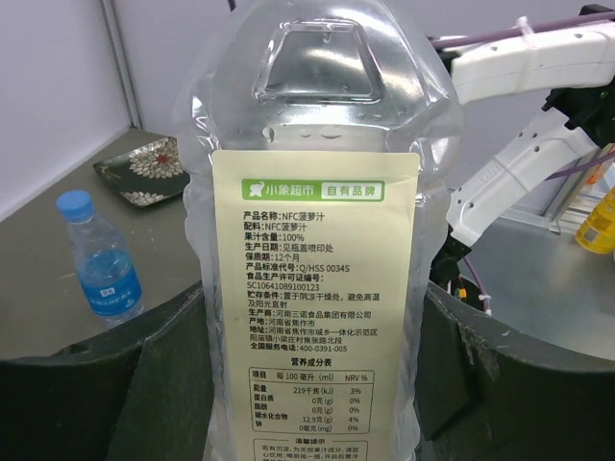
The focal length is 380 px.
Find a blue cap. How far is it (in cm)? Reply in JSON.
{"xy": [75, 206], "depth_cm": 39.6}
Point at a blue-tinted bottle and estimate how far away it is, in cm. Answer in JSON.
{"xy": [103, 263], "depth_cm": 44.5}
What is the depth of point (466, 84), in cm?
36.0
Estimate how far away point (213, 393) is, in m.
0.123
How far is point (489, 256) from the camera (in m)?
0.712
